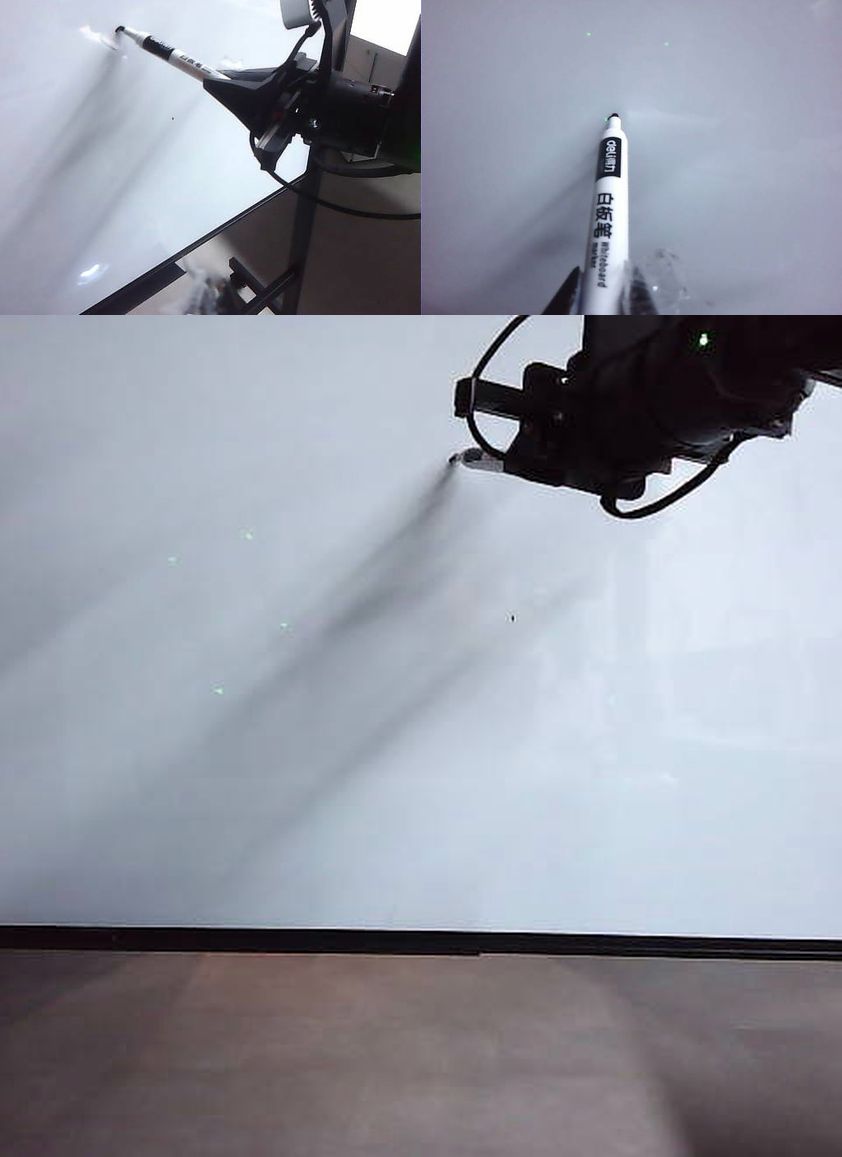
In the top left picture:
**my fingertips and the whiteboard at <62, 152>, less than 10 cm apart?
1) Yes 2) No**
2

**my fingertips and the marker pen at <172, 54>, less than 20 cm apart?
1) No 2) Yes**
1

